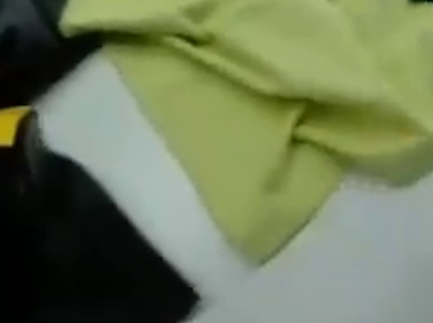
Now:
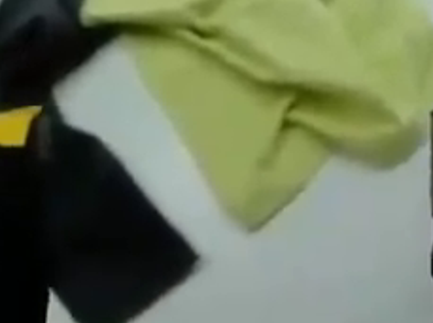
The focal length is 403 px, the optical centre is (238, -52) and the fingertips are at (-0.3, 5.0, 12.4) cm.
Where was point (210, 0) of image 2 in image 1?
[204, 4]
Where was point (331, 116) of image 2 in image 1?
[344, 130]
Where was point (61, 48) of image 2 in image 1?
[39, 60]
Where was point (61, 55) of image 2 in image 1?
[40, 67]
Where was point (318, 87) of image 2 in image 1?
[328, 98]
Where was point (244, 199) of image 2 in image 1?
[248, 228]
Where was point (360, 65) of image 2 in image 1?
[371, 70]
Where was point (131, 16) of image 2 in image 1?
[116, 23]
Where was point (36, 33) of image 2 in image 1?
[12, 44]
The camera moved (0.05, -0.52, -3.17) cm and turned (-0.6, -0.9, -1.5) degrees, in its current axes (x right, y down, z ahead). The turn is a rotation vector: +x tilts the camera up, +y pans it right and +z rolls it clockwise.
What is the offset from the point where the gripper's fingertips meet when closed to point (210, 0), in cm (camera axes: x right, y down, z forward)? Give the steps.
Match in image 1: (204, 4)
Lens distortion: small
Corrected for the turn = (204, 4) rotated by (0.6, 0.9, 1.5) degrees = (209, -1)
Shift in x = 209 - 210 = -1 px, too small to triangulate
Estimated depth ≈ 33.3 cm
Right of the camera = (x - centre x) × depth / focal length = (210 - 238) × 33.3 / 403 = -2.3 cm
Down from the camera = (y - centre y) × depth / focal length = (0 - (-52)) × 33.3 / 403 = 4.3 cm
Offset = (right, down, depth) - fingertips = (-2.3, 4.3, 33.3) - (-0.3, 5.0, 12.4) = (-2.0, -0.7, 20.9) cm
Is that point where the fingertips would close? no
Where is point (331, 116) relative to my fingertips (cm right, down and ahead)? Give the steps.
Match in image 1: (344, 130)
Lens distortion: noticeable, but triangulation still works here
Corrected for the turn = (344, 130) rotated by (0.6, 0.9, 1.5) degrees = (346, 128)
Shift in x = 346 - 331 = 15 px
Pixels from centre = 346 - 238 = 108 px
Depth = (focal length × move right - pixels from centre × move ahead) / shift = (403 × 0.05 - 108 × (-3.17)) / 15 = (20.15 - (-342.36)) / 15 = 362.51 / 15 = 24.2 cm
Right of the camera ≈ 6.1 cm
Down from the camera ≈ 10.9 cm
Offset = (right, down, depth) - fingertips = (6.1, 10.9, 24.2) - (-0.3, 5.0, 12.4) = (6.4, 5.9, 11.8) cm
Is that point where the fingertips would close? no
